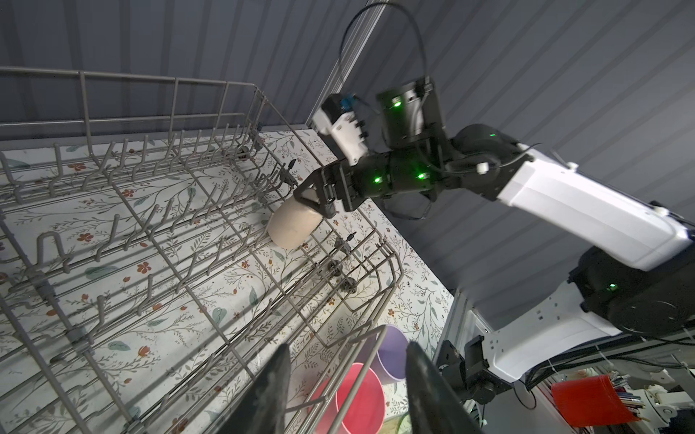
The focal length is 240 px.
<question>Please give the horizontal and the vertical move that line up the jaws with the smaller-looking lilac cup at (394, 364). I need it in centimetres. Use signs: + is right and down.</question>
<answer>(8.1, 29.7)</answer>
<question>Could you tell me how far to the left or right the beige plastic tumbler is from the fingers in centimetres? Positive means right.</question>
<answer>-8.5</answer>
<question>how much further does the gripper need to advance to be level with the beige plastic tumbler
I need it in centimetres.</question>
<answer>31.2</answer>
